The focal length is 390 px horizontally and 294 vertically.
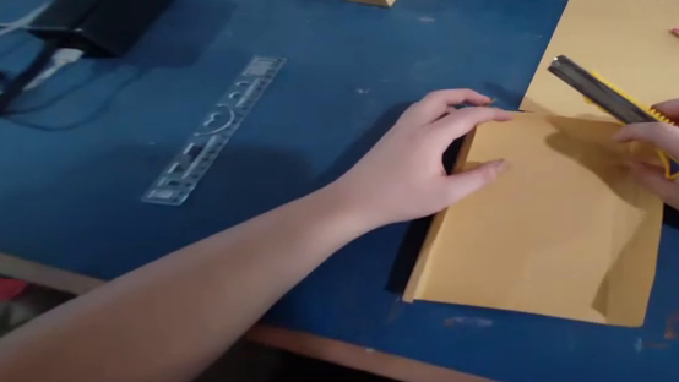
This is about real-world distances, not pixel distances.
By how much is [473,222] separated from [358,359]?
0.140 meters

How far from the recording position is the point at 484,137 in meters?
0.333

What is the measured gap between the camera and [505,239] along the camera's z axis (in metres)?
0.291

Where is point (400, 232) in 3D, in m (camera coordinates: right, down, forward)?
(0.043, 0.043, 0.319)

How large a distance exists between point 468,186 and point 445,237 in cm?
6.9

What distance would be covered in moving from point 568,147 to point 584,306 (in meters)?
0.164

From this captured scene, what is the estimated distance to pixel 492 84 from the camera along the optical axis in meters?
0.353

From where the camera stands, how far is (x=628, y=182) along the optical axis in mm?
268

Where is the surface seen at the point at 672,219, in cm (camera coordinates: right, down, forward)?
(24.5, 4.0, 24.6)

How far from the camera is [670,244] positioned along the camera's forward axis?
0.242 meters

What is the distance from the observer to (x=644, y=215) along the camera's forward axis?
25.3 centimetres

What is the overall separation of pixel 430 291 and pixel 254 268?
0.378ft

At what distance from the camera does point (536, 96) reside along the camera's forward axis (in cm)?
32.9

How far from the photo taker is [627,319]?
23.9 centimetres

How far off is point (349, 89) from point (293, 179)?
12.6cm

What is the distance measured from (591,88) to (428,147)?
0.446ft

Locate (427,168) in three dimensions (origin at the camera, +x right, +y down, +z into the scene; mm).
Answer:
(55, -18, 274)

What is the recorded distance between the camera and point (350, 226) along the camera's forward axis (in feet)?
0.965
